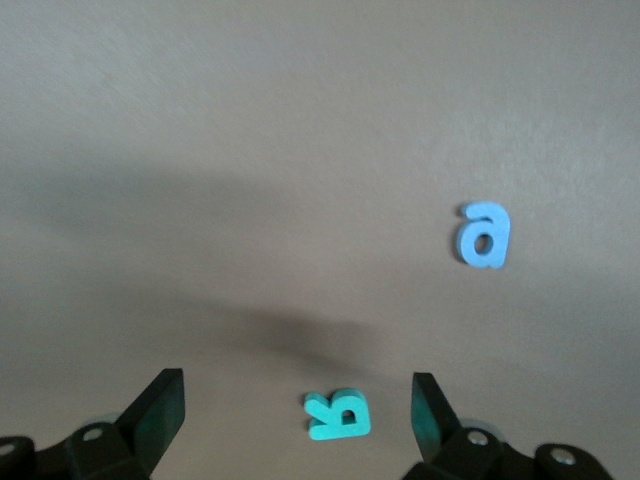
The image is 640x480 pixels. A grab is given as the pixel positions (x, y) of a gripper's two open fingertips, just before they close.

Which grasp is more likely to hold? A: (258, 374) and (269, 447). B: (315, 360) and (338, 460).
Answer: B

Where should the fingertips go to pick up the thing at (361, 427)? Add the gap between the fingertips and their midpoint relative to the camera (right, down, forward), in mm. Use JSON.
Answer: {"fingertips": [[335, 372], [337, 446]], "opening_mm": 46, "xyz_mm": [7, 93, 217]}

